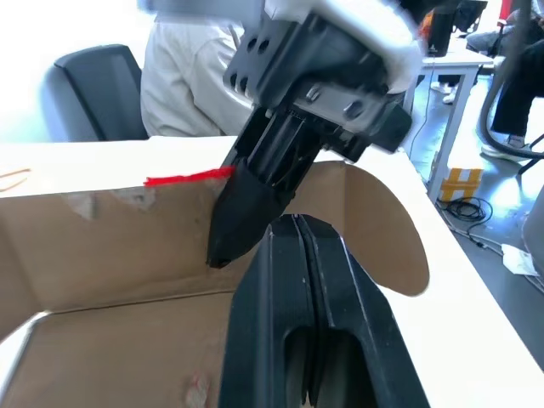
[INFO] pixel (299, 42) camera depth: 120 millimeters
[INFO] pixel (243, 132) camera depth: 167 millimeters
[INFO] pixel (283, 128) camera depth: 142 millimeters
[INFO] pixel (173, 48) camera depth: 865 millimeters
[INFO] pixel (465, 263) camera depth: 330 millimeters
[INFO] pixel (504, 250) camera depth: 1096 millimeters
